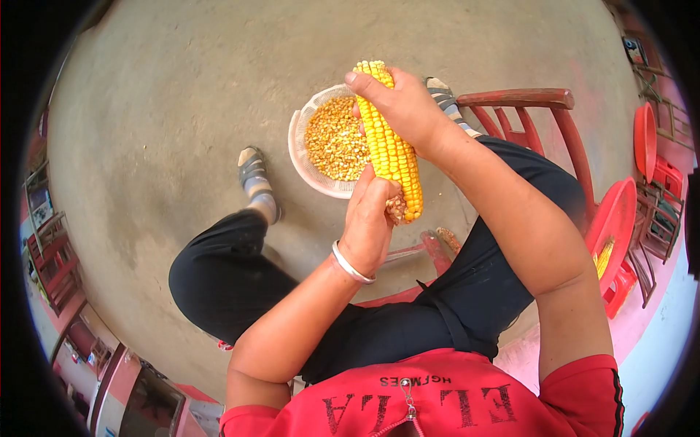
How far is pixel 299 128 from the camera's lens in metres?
0.505

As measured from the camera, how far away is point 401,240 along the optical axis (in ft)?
2.427

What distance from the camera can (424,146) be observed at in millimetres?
192

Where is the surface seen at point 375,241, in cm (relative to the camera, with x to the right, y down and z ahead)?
(1.2, 1.6, 21.1)

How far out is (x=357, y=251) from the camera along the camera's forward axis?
8.38 inches

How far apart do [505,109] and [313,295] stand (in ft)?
1.835

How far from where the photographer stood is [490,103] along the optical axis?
405 millimetres

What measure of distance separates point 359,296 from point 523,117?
0.790m

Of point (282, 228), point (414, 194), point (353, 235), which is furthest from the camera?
point (282, 228)

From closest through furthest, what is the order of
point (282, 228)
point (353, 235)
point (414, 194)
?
point (353, 235) → point (414, 194) → point (282, 228)

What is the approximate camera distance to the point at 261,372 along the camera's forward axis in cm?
20.5

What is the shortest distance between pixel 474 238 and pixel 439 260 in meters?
0.239

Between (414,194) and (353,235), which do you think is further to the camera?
(414,194)

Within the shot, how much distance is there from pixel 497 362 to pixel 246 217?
1.603m

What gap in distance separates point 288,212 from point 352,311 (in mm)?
385

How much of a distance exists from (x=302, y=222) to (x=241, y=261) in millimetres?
413

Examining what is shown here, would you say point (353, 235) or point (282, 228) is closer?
point (353, 235)

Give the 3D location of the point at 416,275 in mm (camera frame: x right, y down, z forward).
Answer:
(205, 194, 824)

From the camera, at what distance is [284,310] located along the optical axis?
0.229 meters

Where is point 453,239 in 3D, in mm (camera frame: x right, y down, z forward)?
(318, 52, 741)

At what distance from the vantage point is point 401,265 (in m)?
0.789

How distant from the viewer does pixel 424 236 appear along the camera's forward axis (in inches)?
27.86
